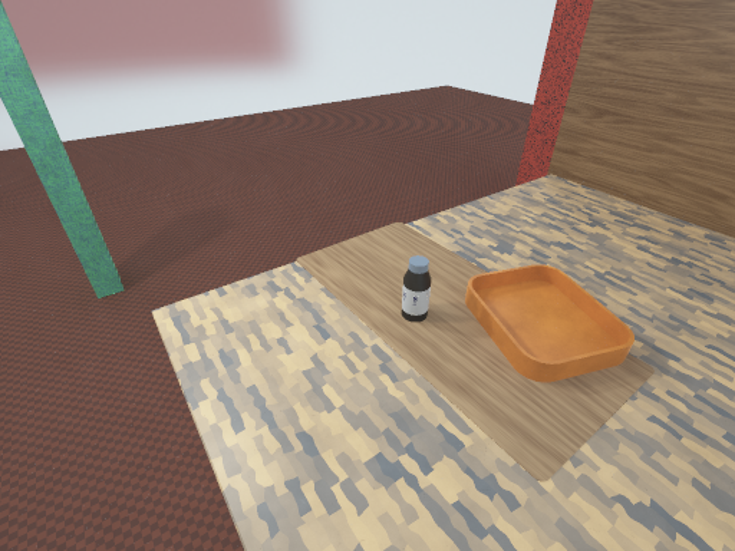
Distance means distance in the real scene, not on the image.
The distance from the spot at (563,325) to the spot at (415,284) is 9.7 inches.
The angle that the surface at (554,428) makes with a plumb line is 90 degrees.
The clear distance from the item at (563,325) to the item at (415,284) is 2.8 inches.
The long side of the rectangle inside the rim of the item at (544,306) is 8.0 inches.
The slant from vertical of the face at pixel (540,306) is 90 degrees.
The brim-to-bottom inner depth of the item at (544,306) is 1.2 inches.
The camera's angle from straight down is 55 degrees.
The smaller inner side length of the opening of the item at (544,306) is 6.7 inches.
